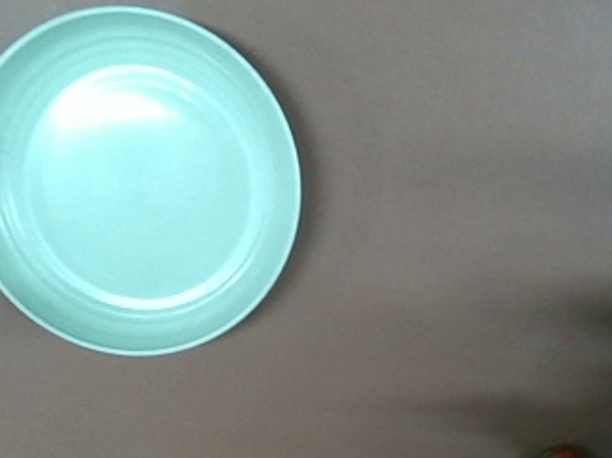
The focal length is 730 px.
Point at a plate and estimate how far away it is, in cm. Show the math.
Position in the image: (128, 175)
Edges: (128, 8), (128, 353)
Apparent size = 353 - 8 = 345 px
Actual size ≈ 19.8 cm
Depth = focal length · actual size / apparent size = 730 · 19.8 / 345 = 41.9 cm
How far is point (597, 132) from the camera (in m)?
0.424
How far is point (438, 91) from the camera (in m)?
0.421
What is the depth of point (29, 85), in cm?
41.5
